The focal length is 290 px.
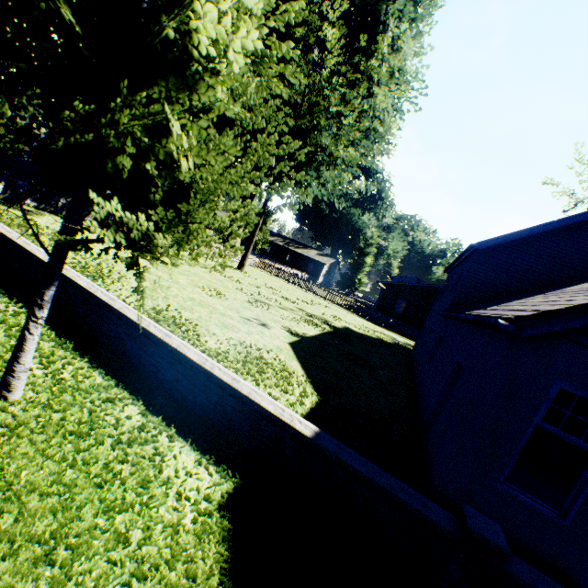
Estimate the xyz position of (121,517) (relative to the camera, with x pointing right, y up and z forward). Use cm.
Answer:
(-167, -217, 285)

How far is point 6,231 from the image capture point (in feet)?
23.1

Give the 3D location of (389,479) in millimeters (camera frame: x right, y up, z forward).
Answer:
(1234, -2403, 3816)

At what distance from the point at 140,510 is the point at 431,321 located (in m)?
19.3

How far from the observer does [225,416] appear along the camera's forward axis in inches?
182

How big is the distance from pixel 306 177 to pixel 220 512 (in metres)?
4.11

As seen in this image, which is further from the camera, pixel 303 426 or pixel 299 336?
pixel 299 336

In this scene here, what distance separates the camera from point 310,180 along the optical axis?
29.8m

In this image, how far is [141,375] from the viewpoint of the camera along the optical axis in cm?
516

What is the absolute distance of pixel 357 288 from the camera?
206 feet

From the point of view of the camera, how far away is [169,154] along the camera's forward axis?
316 centimetres

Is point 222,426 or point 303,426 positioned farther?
point 222,426

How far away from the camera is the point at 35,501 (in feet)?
8.57

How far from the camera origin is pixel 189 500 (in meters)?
3.29

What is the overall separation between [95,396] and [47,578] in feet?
7.54

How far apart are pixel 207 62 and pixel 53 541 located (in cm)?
439

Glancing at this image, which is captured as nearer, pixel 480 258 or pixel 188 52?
pixel 188 52

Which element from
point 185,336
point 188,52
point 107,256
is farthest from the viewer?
point 107,256

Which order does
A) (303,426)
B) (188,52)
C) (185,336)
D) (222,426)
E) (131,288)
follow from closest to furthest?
(188,52), (303,426), (222,426), (185,336), (131,288)

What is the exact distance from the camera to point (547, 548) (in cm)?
475

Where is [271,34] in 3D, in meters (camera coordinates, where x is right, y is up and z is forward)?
(-1.82, 20.95, 23.73)

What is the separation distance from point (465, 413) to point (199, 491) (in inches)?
186

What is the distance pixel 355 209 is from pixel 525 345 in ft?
222
